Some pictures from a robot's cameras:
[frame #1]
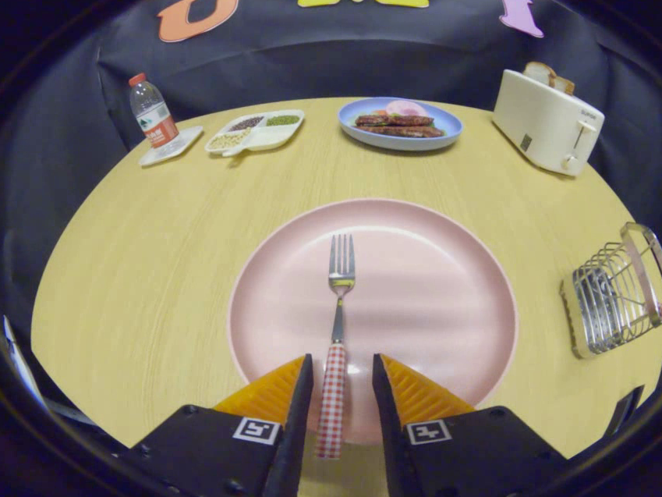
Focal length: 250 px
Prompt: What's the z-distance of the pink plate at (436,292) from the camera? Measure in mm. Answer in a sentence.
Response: From where the picture was taken, the pink plate at (436,292) is about 169mm away.

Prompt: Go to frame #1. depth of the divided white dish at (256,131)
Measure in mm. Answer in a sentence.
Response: The range from the camera to the divided white dish at (256,131) is 339mm.

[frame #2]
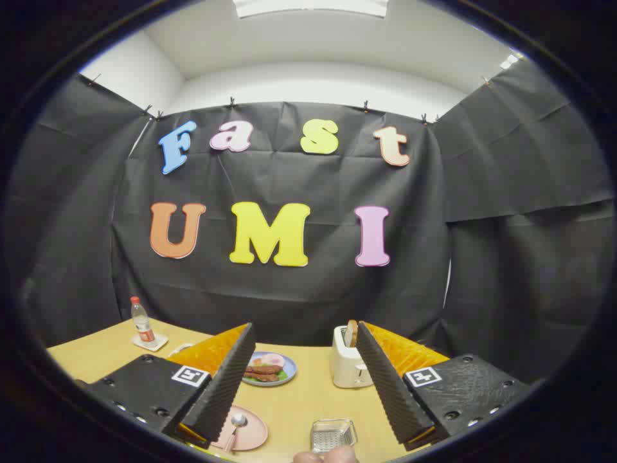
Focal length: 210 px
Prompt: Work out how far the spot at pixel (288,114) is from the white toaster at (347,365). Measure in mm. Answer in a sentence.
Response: A string stretched from the spot at pixel (288,114) to the white toaster at (347,365) would measure 1360mm.

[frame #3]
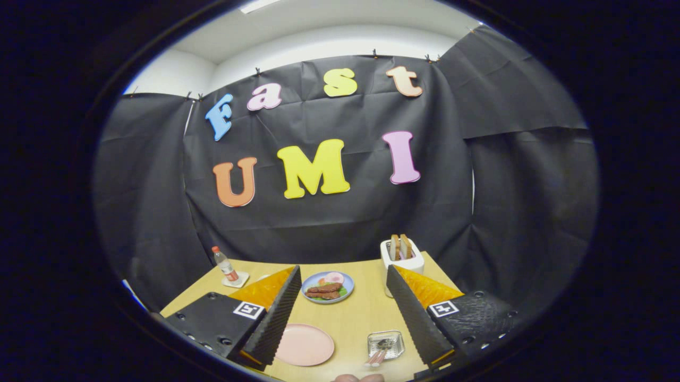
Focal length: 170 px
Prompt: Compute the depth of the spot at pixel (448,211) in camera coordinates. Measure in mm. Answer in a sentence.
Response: From the viewpoint of this photo, the spot at pixel (448,211) is 782mm away.

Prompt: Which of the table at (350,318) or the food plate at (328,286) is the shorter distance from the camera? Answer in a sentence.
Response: Between the table at (350,318) and the food plate at (328,286), the one more in the foreground is the table.

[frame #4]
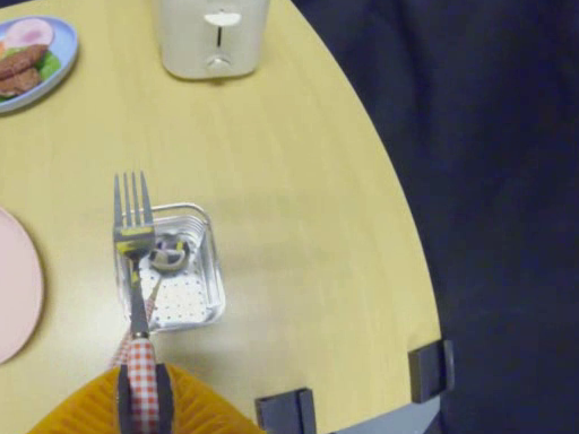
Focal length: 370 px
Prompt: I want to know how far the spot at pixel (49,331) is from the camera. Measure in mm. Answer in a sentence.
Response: The range from the camera to the spot at pixel (49,331) is 267mm.

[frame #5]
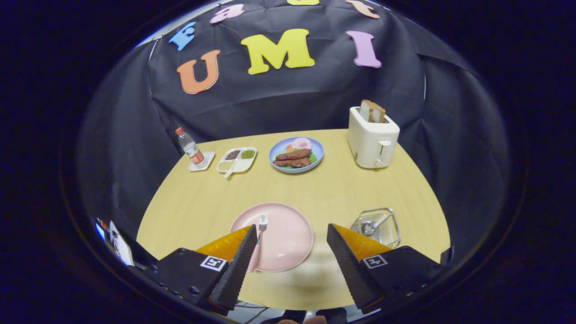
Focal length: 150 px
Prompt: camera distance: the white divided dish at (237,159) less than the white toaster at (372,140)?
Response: No.

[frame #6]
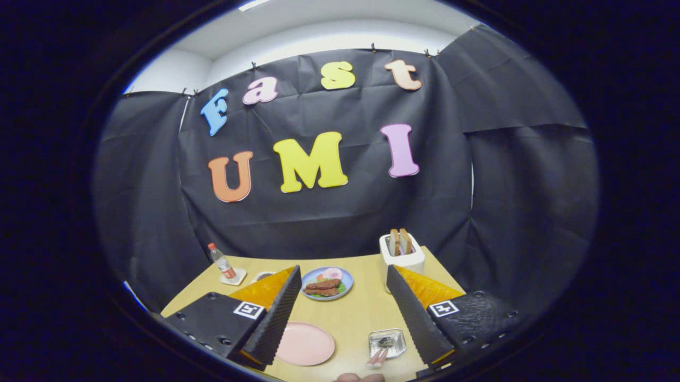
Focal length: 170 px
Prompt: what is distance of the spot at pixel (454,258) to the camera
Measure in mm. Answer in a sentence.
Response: The camera sees the spot at pixel (454,258) at a depth of 791mm.

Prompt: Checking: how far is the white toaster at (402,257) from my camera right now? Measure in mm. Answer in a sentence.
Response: The white toaster at (402,257) has a depth from the camera of 426mm.

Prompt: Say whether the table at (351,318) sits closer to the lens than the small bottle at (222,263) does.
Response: Yes.

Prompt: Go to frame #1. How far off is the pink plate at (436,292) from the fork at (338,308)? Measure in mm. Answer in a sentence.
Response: The distance separating the fork at (338,308) and the pink plate at (436,292) is roughly 72mm.

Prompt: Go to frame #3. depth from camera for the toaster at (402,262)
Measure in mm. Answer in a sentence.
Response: Looking through the camera, the toaster at (402,262) is about 426mm away.

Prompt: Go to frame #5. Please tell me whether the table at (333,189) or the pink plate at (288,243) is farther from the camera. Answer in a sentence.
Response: Of the table at (333,189) and the pink plate at (288,243), the one farther from the camera is the table.

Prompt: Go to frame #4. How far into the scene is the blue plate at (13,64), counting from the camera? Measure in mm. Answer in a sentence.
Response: The camera is separated from the blue plate at (13,64) by 312mm.

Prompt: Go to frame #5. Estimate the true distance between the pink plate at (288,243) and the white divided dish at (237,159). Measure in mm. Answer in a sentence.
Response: Between the pink plate at (288,243) and the white divided dish at (237,159), the distance is 386mm.

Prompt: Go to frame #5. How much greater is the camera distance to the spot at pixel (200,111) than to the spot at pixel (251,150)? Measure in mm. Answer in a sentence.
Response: The distance from the camera to the spot at pixel (200,111) exceeds that to the spot at pixel (251,150) by 107mm.

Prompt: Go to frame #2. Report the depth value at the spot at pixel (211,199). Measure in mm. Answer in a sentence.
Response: In camera coordinates, the spot at pixel (211,199) has a depth of 901mm.

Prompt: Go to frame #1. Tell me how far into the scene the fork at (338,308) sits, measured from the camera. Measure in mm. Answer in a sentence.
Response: Relative to the camera, the fork at (338,308) sits at a depth of 167mm.

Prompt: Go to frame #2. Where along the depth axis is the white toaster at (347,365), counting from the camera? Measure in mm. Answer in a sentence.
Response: The image puts the white toaster at (347,365) at a depth of 392mm.

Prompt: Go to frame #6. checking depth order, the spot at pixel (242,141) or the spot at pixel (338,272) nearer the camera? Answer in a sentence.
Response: Of the spot at pixel (242,141) and the spot at pixel (338,272), the one in front from the camera's view is the spot at pixel (338,272).

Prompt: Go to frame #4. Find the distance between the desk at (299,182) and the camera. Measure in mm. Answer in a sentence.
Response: Seen from the camera, the desk at (299,182) lies at a depth of 399mm.

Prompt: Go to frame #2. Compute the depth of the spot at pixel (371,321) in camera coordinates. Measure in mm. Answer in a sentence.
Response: The camera sees the spot at pixel (371,321) at a depth of 820mm.

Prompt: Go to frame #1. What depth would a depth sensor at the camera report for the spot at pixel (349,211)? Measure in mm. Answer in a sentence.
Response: The spot at pixel (349,211) appears at a camera distance of 203mm.

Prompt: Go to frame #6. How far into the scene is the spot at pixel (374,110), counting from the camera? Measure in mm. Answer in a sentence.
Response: Measured from the camera, the spot at pixel (374,110) is 800mm away.

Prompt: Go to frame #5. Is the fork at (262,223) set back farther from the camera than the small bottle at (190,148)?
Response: No.

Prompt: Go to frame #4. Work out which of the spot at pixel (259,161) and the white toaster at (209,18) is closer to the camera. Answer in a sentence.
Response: Comparing the spot at pixel (259,161) and the white toaster at (209,18), the smaller distance from the camera belongs to the white toaster at (209,18).

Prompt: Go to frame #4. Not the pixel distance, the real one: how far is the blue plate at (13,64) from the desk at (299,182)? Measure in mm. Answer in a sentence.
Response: The real-world distance between the blue plate at (13,64) and the desk at (299,182) is approximately 385mm.

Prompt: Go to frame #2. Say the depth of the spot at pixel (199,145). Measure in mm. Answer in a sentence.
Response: The distance from the camera to the spot at pixel (199,145) is 954mm.

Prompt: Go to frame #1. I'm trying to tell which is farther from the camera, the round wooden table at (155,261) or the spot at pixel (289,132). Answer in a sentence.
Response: Of the round wooden table at (155,261) and the spot at pixel (289,132), the one sitting further away is the spot at pixel (289,132).

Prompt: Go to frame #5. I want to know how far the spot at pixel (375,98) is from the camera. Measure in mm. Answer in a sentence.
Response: Measured from the camera, the spot at pixel (375,98) is 609mm away.

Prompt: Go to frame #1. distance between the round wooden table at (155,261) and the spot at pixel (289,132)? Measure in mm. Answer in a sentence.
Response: The round wooden table at (155,261) and the spot at pixel (289,132) sit about 268mm from each other.

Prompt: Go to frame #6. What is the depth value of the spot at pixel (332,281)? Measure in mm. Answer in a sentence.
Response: From where the picture was taken, the spot at pixel (332,281) is about 521mm away.

